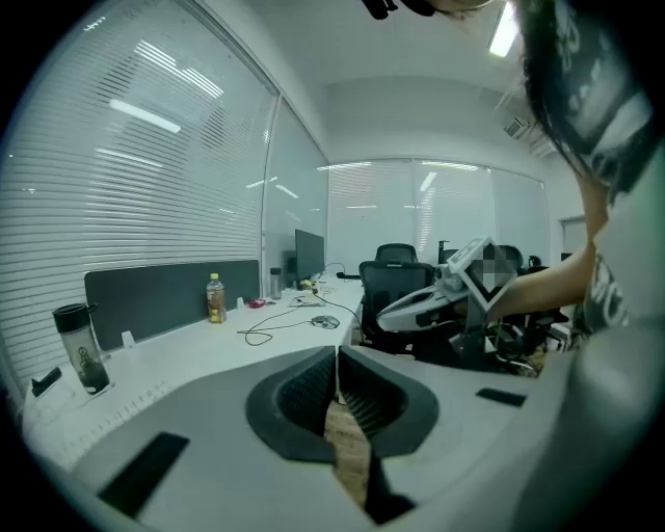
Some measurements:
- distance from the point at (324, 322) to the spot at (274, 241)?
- 0.742 meters
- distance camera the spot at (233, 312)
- 0.691 meters
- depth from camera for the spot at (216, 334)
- 0.474 meters
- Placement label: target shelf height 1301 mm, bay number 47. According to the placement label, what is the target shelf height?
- 1301 mm
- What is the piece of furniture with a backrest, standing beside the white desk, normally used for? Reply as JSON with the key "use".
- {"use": "sitting on"}
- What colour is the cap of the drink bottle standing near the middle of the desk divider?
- Yellow
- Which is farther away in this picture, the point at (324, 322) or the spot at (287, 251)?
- The spot at (287, 251)
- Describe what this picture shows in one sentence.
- A fisheye view of an office with a long white desk holding bottles and cables, dark chairs, glass walls with blinds, and a person's arm at the right, with a gripper's dark jaws in the foreground.
